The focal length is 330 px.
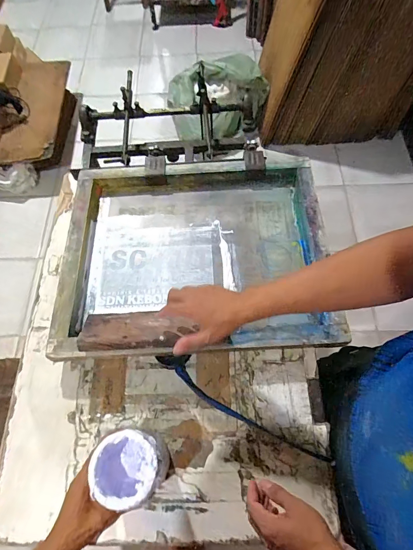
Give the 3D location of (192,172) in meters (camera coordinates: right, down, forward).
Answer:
(-0.035, -0.258, 0.821)

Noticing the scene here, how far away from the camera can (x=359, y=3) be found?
4.667 feet

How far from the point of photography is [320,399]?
2.076ft

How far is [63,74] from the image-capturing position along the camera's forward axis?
6.440ft

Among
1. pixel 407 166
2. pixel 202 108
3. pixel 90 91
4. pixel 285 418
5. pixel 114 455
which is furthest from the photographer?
pixel 90 91

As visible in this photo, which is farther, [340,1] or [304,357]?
[340,1]

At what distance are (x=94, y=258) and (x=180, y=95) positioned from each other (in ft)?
4.64

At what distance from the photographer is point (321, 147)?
6.411ft

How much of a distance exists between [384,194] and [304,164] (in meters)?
1.26

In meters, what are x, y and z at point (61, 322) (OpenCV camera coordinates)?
(-0.286, 0.094, 0.645)

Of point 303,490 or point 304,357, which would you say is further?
point 304,357

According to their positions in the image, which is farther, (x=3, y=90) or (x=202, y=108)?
(x=3, y=90)

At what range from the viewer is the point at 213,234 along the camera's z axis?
2.536 feet

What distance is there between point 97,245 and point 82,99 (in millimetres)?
1872

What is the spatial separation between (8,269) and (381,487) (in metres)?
1.79

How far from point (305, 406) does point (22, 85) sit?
7.030 ft

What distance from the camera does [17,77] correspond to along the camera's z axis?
181.3 cm

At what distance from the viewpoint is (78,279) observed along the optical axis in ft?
2.28

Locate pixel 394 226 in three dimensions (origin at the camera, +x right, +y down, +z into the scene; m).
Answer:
(1.000, -0.261, 1.743)

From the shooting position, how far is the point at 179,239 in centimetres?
77.4

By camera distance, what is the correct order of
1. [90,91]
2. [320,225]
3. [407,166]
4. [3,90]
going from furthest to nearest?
[90,91]
[407,166]
[3,90]
[320,225]

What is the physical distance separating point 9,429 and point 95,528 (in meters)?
0.26

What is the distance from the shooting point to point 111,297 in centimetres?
70.8
